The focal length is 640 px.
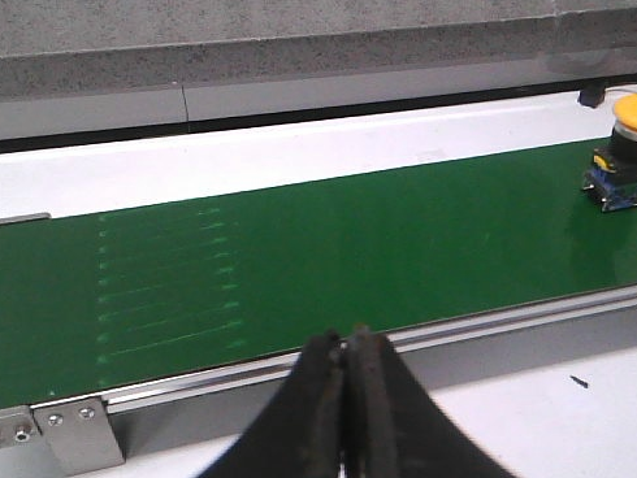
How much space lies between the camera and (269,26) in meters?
0.59

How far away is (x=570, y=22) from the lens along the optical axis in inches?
24.70

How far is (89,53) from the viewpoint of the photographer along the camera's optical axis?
55.6 centimetres

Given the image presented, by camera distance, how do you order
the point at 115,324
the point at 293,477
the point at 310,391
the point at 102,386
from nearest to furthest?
the point at 293,477
the point at 310,391
the point at 102,386
the point at 115,324

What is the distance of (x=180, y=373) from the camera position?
35.0 cm

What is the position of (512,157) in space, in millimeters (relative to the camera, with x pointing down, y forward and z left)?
(-63, 490, -151)

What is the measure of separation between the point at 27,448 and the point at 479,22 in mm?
515

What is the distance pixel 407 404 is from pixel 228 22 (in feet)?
1.84

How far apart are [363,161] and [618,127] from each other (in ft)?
0.81

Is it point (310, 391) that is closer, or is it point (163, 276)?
point (310, 391)

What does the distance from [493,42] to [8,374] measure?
51.1 centimetres

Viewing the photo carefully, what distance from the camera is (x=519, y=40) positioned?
24.80 inches

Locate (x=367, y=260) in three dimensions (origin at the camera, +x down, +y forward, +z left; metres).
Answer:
(0.014, 0.411, -0.032)

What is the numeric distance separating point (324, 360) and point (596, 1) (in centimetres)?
66.2

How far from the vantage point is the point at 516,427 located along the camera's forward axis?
400mm

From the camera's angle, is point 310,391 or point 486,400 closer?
point 310,391

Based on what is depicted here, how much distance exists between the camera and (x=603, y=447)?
1.276 ft

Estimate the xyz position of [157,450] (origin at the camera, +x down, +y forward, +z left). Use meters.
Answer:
(0.127, 0.391, 0.096)

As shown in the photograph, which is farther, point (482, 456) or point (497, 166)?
point (497, 166)

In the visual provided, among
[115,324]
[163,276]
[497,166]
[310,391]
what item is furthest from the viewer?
[497,166]

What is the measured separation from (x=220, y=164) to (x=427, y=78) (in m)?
0.23

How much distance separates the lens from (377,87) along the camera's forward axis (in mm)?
651

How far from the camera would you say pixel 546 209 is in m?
0.44
